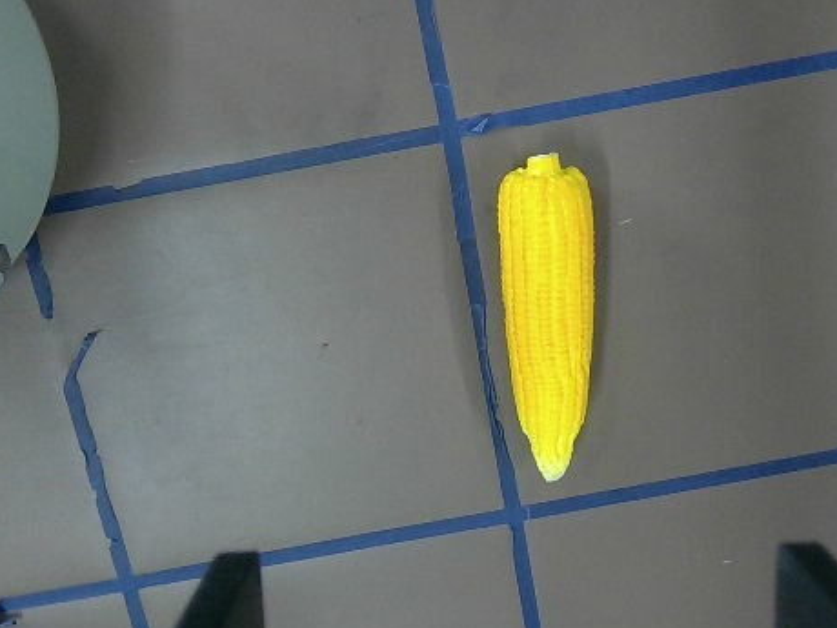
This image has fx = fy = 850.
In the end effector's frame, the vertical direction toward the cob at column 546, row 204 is up.
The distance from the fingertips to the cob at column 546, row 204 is 296 mm.
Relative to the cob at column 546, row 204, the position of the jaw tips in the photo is lower.
